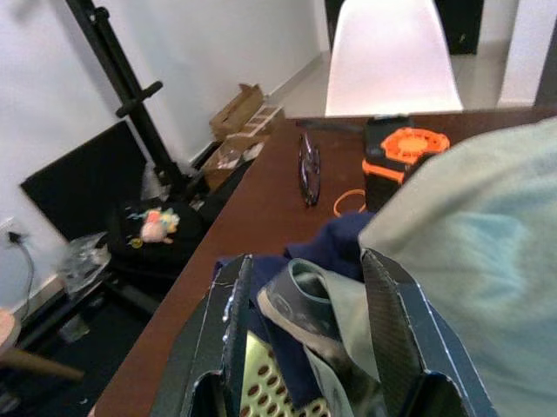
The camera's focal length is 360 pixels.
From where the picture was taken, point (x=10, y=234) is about 1.100 metres away.
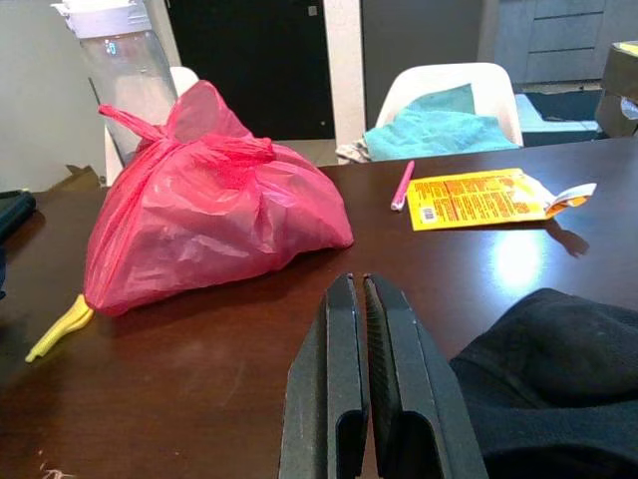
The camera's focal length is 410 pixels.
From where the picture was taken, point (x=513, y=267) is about 0.312 metres away.
